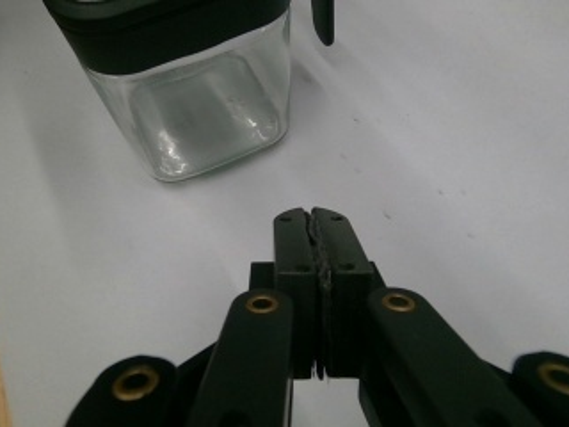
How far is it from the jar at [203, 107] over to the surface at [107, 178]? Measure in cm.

The real-world distance between the jar at [203, 107] and the surface at [107, 178] is approximately 5.6 cm.

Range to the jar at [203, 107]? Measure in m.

In camera coordinates, the jar at [203, 107] has a depth of 0.188 m.

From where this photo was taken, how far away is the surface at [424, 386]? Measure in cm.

The distance from the camera to the surface at [424, 386] is 5.1 cm.

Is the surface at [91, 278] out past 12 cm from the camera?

Yes

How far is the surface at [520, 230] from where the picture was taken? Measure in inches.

The camera sees the surface at [520, 230] at a depth of 6.5 in.

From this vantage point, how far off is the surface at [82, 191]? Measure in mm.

The depth of the surface at [82, 191] is 173 mm.

